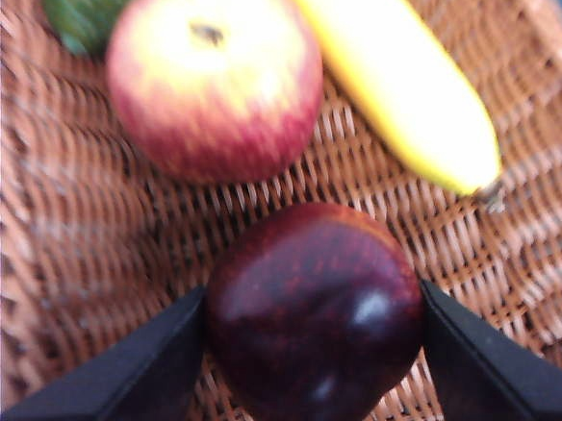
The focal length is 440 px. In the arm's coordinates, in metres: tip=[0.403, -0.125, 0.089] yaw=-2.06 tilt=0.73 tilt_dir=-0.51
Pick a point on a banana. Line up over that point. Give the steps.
Banana: pixel (383, 55)
Where the gripper would land: (318, 295)
Offset right in the image ≈ 0.025 m
Offset up in the image ≈ 0.088 m
Image right, in the arm's axes = (cos(yaw), sin(yaw)) = (cos(-2.06), sin(-2.06)) = (-0.470, -0.883)
Image up, in the arm's axes = (-sin(yaw), cos(yaw)) = (0.883, -0.470)
Move = offset right × image right + offset up × image up = 0.025 × (-0.470, -0.883) + 0.088 × (0.883, -0.470) = (0.066, -0.063) m
Target = tip + move = (0.403, -0.125) + (0.066, -0.063) = (0.469, -0.188) m
Length of the move = √(0.066² + (-0.063)²) = 0.091 m
Lined up before moving (within 0.02 m)? 0.091 ≥ 0.02, so no
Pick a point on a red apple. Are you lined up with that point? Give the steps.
Red apple: pixel (215, 65)
Where the gripper would land: (318, 295)
Offset right in the image ≈ -0.029 m
Offset up in the image ≈ 0.063 m
Image right, in the arm's axes = (cos(yaw), sin(yaw)) = (cos(-2.06), sin(-2.06)) = (-0.470, -0.883)
Image up, in the arm's axes = (-sin(yaw), cos(yaw)) = (0.883, -0.470)
Move = offset right × image right + offset up × image up = -0.029 × (-0.470, -0.883) + 0.063 × (0.883, -0.470) = (0.069, -0.004) m
Target = tip + move = (0.403, -0.125) + (0.069, -0.004) = (0.472, -0.129) m
Length of the move = √(0.069² + (-0.004)²) = 0.069 m
Lined up (within 0.02 m)? 0.069 ≥ 0.02, so no
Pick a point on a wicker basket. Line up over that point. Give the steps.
Wicker basket: pixel (108, 238)
Where the gripper would land: (318, 295)
Offset right in the image ≈ -0.072 m
Offset up in the image ≈ 0.024 m
Image right, in the arm's axes = (cos(yaw), sin(yaw)) = (cos(-2.06), sin(-2.06)) = (-0.470, -0.883)
Image up, in the arm's axes = (-sin(yaw), cos(yaw)) = (0.883, -0.470)
Move = offset right × image right + offset up × image up = -0.072 × (-0.470, -0.883) + 0.024 × (0.883, -0.470) = (0.055, 0.052) m
Target = tip + move = (0.403, -0.125) + (0.055, 0.052) = (0.458, -0.073) m
Length of the move = √(0.055² + 0.052²) = 0.076 m
Lined up before moving (within 0.02 m)? 0.076 ≥ 0.02, so no
